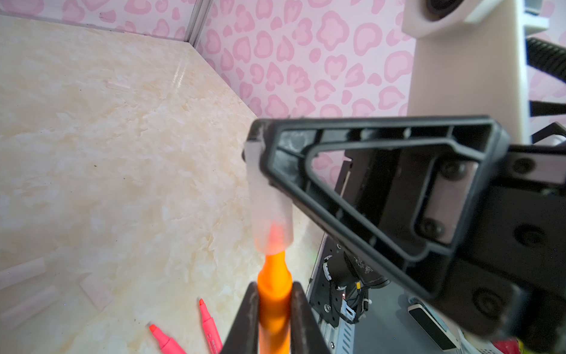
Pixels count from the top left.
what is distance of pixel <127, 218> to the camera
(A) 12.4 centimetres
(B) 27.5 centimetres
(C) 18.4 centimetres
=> B
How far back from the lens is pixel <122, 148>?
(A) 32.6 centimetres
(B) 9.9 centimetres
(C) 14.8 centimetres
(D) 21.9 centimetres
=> A
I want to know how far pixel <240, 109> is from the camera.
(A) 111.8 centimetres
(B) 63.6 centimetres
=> B
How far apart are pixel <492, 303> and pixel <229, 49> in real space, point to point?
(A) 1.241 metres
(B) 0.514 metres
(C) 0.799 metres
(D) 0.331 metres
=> C
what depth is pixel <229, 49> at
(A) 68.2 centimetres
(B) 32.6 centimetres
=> A
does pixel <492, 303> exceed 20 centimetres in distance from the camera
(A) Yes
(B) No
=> B
